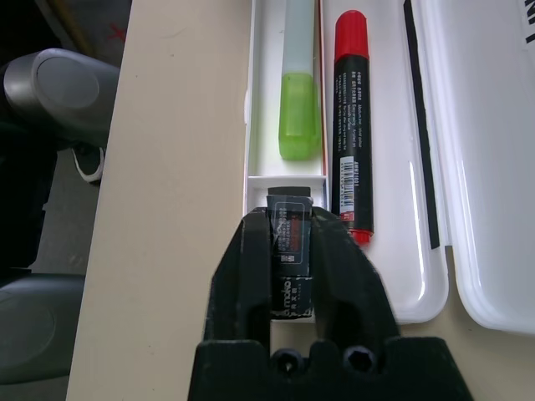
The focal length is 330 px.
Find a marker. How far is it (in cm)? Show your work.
Pixel: (352, 127)
Edge pixels: (334, 128), (371, 127)
Size in pixels = sqrt((371 - 334)^2 + (128 - 127)^2) = 37 px
Real size: about 1.7 cm
Distance from the camera = focal length * real size / size in pixels = 330 * 1.7 / 37 = 15.2 cm
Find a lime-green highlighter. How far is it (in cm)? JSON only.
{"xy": [299, 127], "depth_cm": 15.1}
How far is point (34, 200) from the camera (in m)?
0.318
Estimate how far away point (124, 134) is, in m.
0.178
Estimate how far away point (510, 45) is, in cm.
12.3
